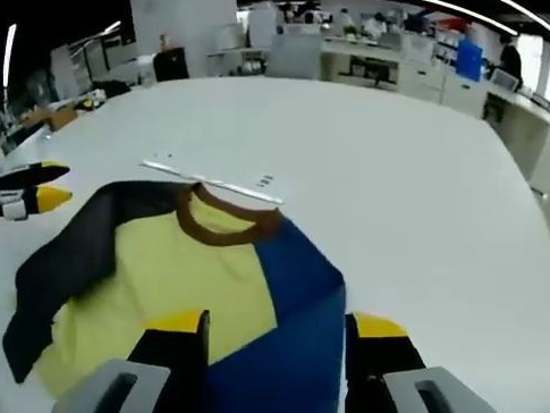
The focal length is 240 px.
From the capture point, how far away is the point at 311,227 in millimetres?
262

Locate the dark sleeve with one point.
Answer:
(66, 275)

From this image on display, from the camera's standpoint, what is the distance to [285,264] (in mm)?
221

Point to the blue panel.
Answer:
(284, 364)

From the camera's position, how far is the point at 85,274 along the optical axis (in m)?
0.187

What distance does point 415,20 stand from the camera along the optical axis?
3.427 meters

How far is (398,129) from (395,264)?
0.346 m

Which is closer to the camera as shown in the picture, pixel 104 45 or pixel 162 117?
pixel 162 117

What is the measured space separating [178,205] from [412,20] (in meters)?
6.043

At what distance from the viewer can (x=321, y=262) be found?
0.221 meters

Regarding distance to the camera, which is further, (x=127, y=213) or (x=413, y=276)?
(x=127, y=213)

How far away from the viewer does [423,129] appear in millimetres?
447

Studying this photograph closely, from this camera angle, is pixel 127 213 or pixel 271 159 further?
pixel 271 159

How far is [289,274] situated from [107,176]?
388 mm

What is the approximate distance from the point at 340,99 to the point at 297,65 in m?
1.140

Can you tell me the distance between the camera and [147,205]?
0.291 metres

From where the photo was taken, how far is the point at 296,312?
0.597 feet

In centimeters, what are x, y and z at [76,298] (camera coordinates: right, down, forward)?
(-21.8, 10.4, 18.4)

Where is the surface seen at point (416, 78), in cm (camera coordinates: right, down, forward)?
(114.3, -101.5, 149.3)
